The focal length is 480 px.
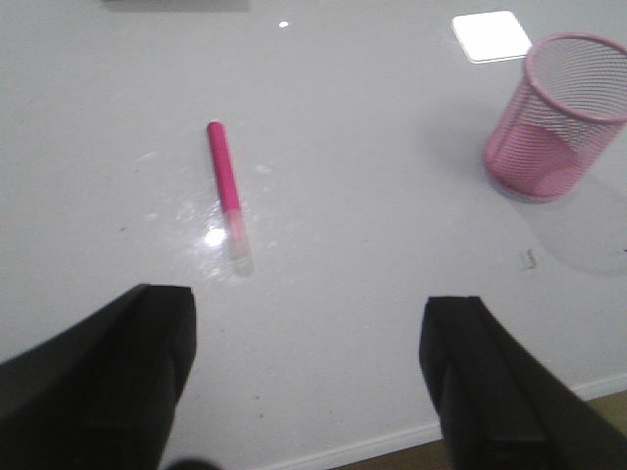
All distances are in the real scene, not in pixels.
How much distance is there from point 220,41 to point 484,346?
18.28 inches

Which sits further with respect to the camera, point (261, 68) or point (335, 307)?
point (261, 68)

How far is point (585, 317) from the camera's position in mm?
338

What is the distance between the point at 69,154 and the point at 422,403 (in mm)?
340

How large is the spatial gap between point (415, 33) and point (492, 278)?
0.278 m

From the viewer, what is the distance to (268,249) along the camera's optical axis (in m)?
0.363

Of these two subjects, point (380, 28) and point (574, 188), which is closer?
point (574, 188)

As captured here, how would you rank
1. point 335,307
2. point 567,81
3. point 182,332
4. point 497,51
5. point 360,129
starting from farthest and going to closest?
point 497,51, point 360,129, point 567,81, point 335,307, point 182,332

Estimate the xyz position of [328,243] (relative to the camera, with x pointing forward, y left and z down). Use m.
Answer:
(0.366, -0.011, 0.023)

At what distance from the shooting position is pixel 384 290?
0.346 m

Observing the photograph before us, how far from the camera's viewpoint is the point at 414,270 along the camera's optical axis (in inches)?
13.99

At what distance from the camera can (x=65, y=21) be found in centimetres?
50.5

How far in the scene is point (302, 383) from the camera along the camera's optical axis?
1.019 feet

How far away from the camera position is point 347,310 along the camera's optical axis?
338 mm

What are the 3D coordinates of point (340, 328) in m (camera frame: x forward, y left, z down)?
(0.331, -0.018, 0.079)

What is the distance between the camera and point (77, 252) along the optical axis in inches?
14.12

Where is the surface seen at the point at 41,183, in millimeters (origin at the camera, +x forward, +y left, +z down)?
(392, 220, -24)

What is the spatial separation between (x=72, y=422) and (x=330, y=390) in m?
0.252

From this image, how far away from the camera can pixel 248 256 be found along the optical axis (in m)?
0.359

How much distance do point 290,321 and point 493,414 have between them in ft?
0.865

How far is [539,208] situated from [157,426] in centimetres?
36.8

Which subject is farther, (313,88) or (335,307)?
(313,88)

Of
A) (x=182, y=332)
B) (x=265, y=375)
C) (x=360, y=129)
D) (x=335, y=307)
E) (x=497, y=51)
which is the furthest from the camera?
(x=497, y=51)
